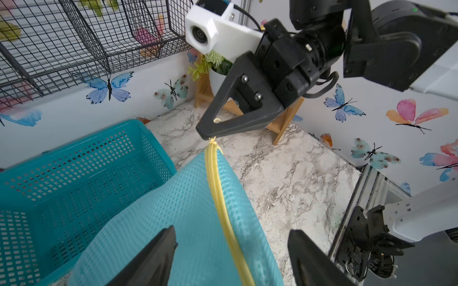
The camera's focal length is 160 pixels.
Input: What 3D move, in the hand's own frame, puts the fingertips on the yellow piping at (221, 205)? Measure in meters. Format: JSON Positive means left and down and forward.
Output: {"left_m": 0.007, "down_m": -0.001, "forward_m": 0.022}
